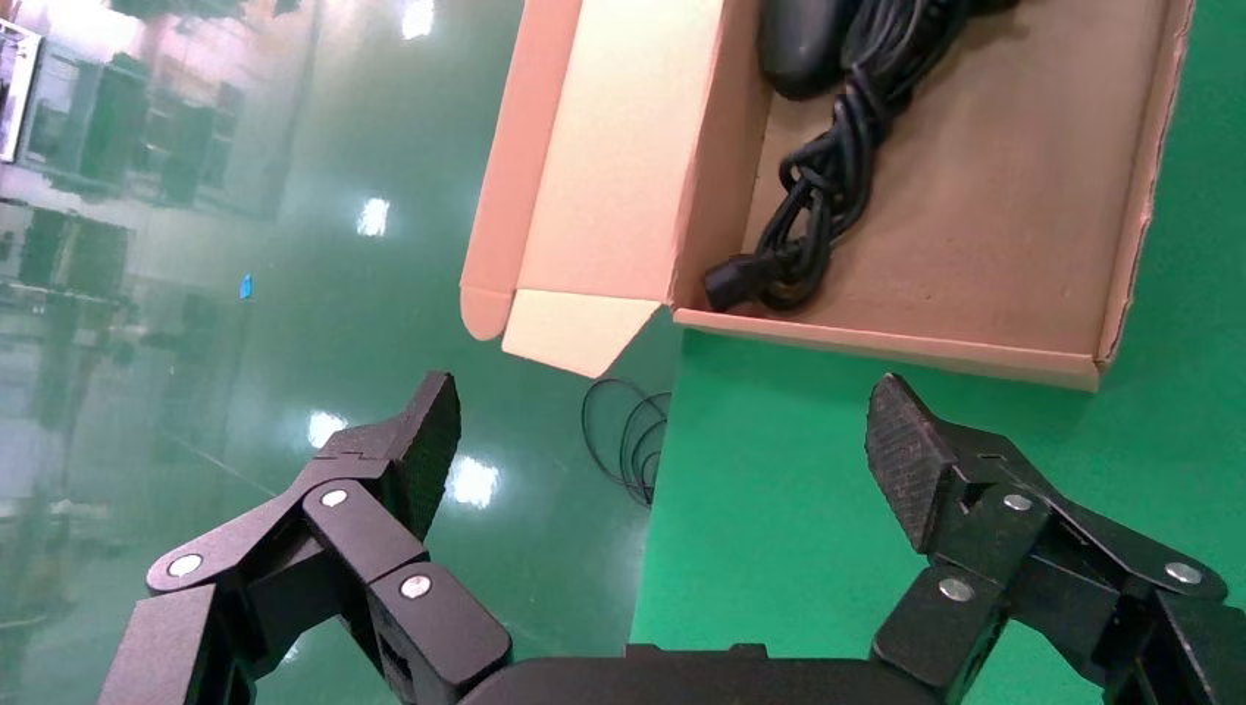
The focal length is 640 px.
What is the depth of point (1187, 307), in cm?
23.8
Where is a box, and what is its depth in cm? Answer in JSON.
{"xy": [1029, 191], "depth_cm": 26.9}
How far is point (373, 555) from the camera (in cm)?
9.2
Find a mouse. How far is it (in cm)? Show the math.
Position in the image: (801, 44)
Endpoints: (758, 49), (839, 49)
Span in pixels = 839 - 758 = 81 px
Actual span ~ 4.0 cm
Depth = focal length * actual span / span in pixels = 640 * 4.0 / 81 = 31.6 cm
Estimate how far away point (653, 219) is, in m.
0.384
